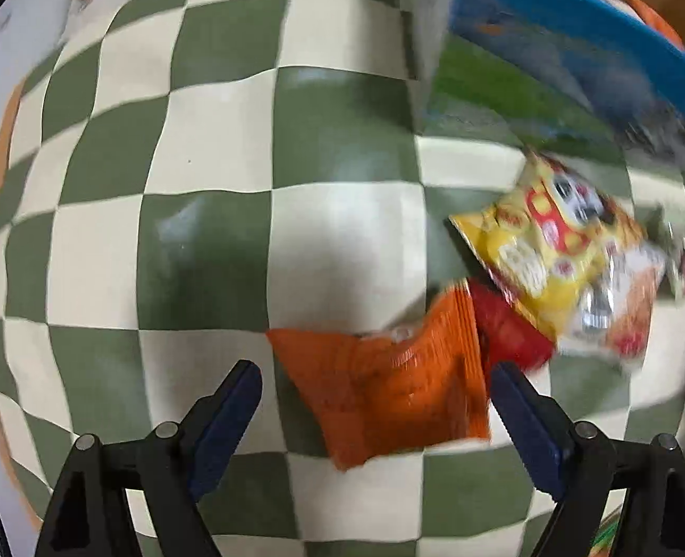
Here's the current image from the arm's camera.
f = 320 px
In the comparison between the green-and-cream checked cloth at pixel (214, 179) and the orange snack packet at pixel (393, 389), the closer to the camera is the orange snack packet.
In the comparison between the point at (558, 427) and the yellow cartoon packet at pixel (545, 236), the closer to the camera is the point at (558, 427).
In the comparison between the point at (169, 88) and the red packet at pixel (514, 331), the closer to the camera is the red packet at pixel (514, 331).
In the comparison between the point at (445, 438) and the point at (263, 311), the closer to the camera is the point at (445, 438).
